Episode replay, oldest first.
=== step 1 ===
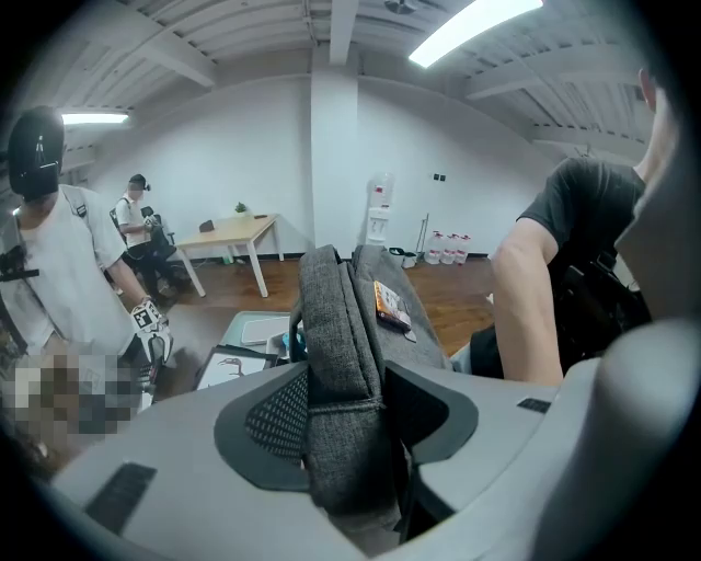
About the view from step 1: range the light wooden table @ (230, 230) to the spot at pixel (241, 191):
0.78 m
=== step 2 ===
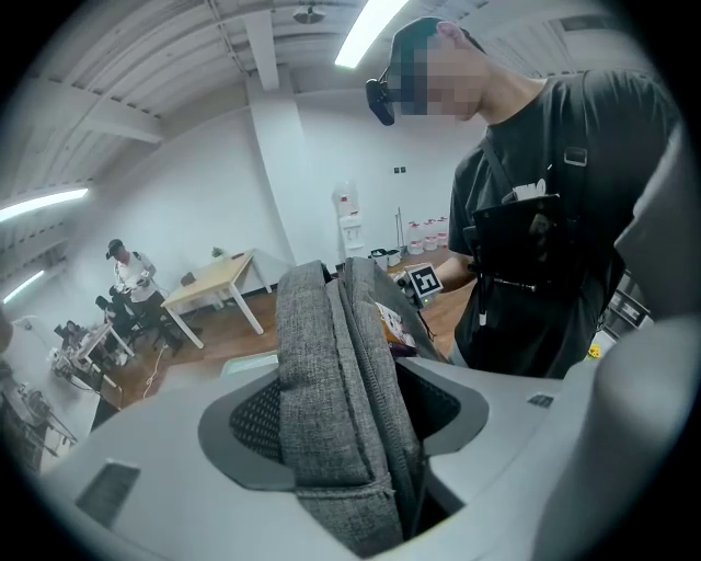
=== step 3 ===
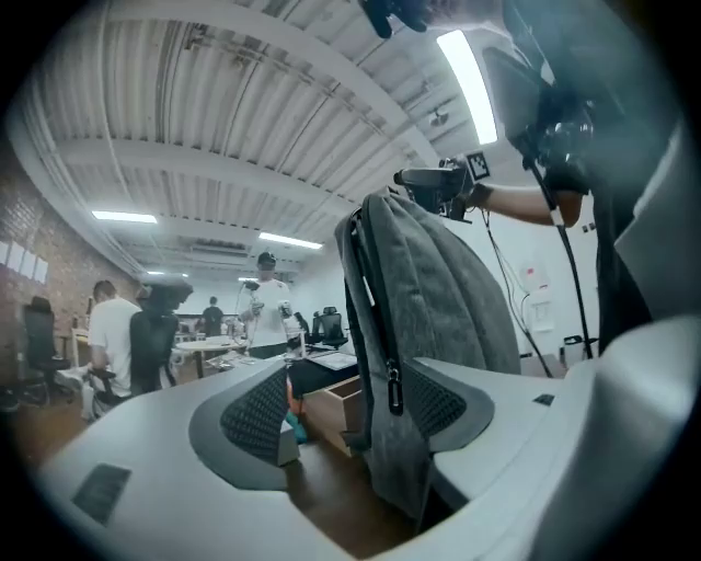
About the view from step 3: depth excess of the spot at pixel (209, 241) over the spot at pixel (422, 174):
2.89 m
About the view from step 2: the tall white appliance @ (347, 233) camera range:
2.24 m
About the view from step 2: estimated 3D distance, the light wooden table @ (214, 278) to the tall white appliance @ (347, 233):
1.72 m
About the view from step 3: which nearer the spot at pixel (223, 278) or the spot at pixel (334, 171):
The spot at pixel (334, 171)
